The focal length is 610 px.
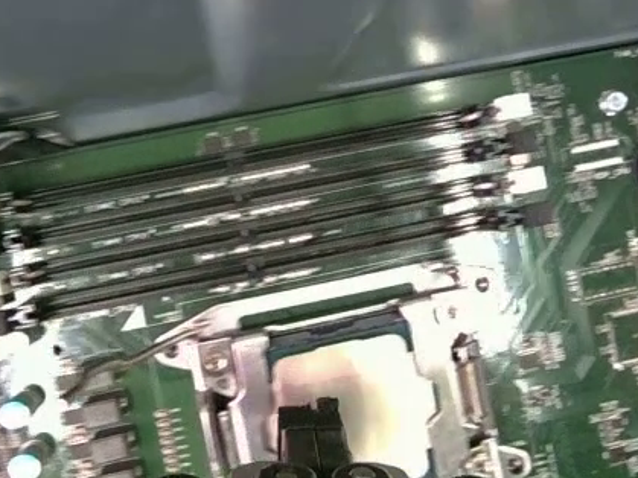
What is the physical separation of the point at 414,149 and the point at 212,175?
0.197 feet

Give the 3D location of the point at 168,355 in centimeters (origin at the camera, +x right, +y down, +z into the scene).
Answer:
(-4.4, 3.4, 17.5)

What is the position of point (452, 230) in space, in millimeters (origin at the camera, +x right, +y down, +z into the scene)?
(40, -3, 183)

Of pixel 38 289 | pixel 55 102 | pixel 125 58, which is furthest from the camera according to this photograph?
pixel 38 289

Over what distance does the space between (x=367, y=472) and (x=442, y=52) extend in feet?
0.323

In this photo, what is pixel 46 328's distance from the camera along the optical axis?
170 mm

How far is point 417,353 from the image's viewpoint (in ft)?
0.586

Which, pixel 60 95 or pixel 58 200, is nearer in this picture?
pixel 60 95

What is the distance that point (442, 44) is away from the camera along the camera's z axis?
142mm

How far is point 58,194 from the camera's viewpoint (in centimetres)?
16.7

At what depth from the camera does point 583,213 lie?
19.1 cm

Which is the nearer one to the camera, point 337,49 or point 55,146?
point 337,49

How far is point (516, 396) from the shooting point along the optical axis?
19.1 centimetres

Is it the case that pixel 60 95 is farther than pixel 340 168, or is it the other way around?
pixel 340 168

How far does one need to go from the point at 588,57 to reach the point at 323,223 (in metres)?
0.097

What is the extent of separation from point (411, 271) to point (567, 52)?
0.263ft

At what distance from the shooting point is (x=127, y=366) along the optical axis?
0.174 m

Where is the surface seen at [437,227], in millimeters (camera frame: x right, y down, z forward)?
(35, -4, 183)

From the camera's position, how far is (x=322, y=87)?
0.165 meters

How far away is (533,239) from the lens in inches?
7.43

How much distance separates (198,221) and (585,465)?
13.9cm

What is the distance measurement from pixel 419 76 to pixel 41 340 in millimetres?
133

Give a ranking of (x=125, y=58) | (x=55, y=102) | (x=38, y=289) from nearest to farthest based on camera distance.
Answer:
(x=125, y=58) < (x=55, y=102) < (x=38, y=289)
